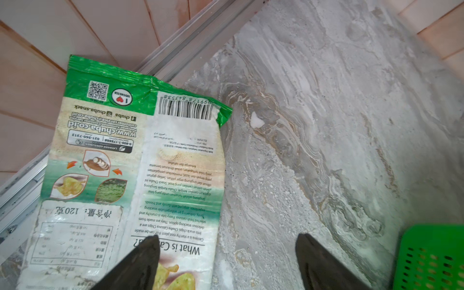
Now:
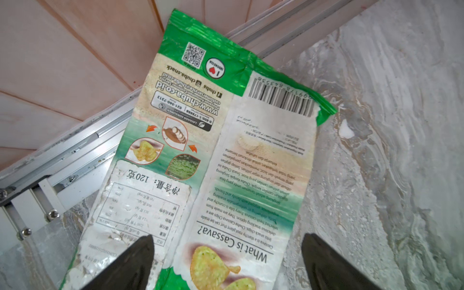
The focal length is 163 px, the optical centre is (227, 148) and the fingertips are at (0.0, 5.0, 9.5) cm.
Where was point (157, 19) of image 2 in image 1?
[57, 67]
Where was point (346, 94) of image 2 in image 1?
[251, 90]
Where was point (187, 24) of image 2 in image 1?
[86, 65]
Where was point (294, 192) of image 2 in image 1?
[214, 187]
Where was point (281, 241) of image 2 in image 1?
[209, 232]
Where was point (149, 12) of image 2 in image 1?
[45, 64]
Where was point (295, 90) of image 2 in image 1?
[197, 99]
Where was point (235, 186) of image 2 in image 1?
[164, 194]
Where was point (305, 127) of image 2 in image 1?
[209, 129]
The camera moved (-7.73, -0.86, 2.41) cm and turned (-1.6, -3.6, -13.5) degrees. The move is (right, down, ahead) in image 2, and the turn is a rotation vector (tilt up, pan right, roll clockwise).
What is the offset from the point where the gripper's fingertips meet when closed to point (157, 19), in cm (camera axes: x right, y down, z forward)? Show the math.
Match in image 1: (57, 67)
Lens distortion: small
Corrected for the turn = (57, 67) rotated by (1.6, 3.6, 13.5) degrees = (97, 31)
Disparity in x = 97 − 157 = -60 px
Pixels from centre = 97 − 227 = -130 px
Depth = (focal length × move right − pixels from centre × move ahead) / disparity = (163 × (-7.73) − (-130) × 2.41) / (-60) = (-1259.99 − (-313.3)) / (-60) = -946.69 / (-60) = 15.8 cm
Right of the camera ≈ -6.8 cm
Down from the camera ≈ -11.7 cm
Offset = (right, down, depth) − fingertips = (-6.8, -11.7, 15.8) − (0.0, 5.0, 9.5) = (-6.8, -16.7, 6.3) cm
Between the fingers? no
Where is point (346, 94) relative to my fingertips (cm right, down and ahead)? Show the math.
Match in image 1: (251, 90)
Lens distortion: small
Corrected for the turn = (251, 90) rotated by (1.6, 3.6, 13.5) degrees = (276, 93)
Disparity in x = 276 − 346 = -70 px
Pixels from centre = 276 − 227 = 49 px
Depth = (focal length × move right − pixels from centre × move ahead) / disparity = (163 × (-7.73) − 49 × 2.41) / (-70) = (-1259.99 − 118.09) / (-70) = -1378.08 / (-70) = 19.7 cm
Right of the camera ≈ 14.5 cm
Down from the camera ≈ -6.1 cm
Offset = (right, down, depth) − fingertips = (14.5, -6.1, 19.7) − (0.0, 5.0, 9.5) = (14.5, -11.1, 10.2) cm
Between the fingers? no
